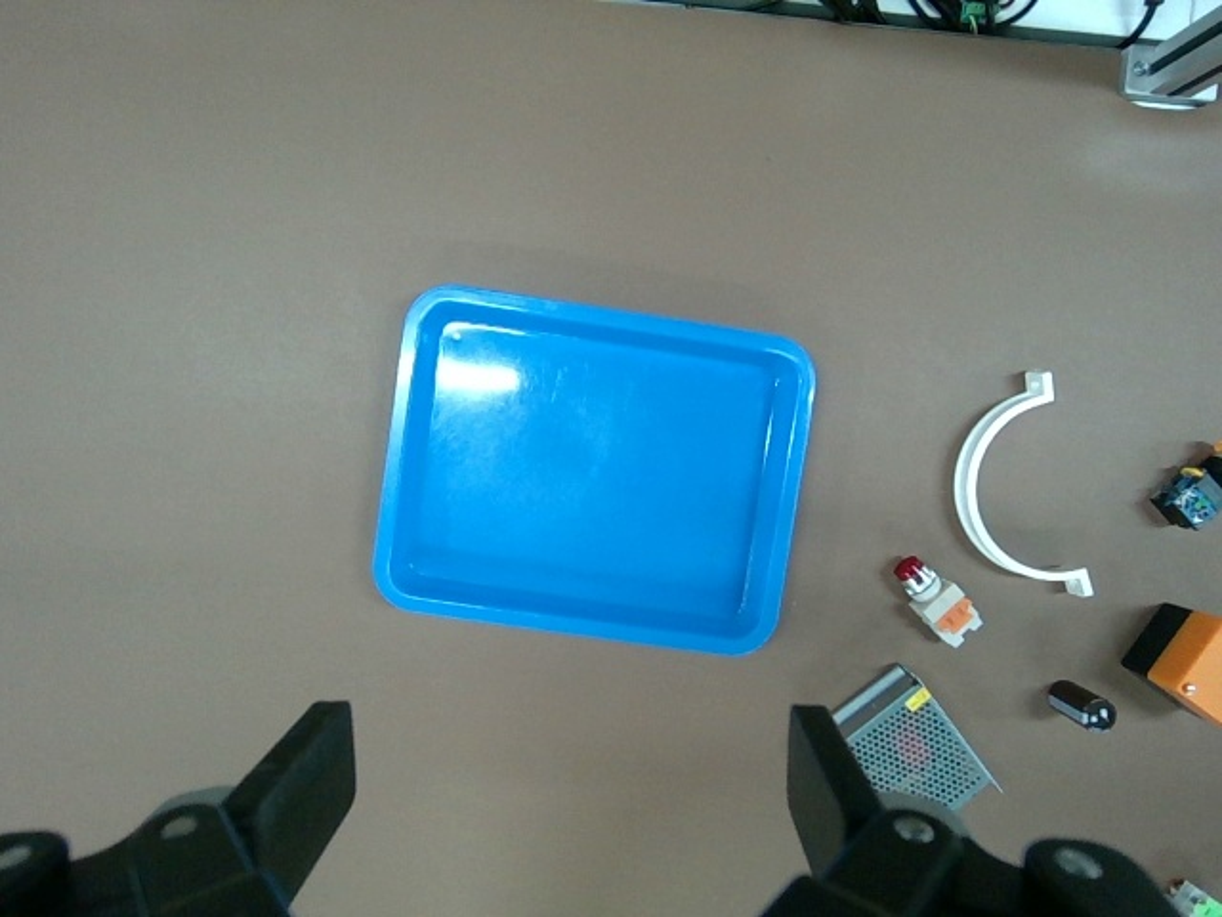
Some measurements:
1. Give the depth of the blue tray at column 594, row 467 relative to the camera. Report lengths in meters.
around 0.626 m
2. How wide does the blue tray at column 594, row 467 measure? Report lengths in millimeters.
around 332 mm
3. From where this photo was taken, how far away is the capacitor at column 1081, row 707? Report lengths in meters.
around 0.615 m
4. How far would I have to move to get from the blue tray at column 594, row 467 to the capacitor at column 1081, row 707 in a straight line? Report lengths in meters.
around 0.456 m
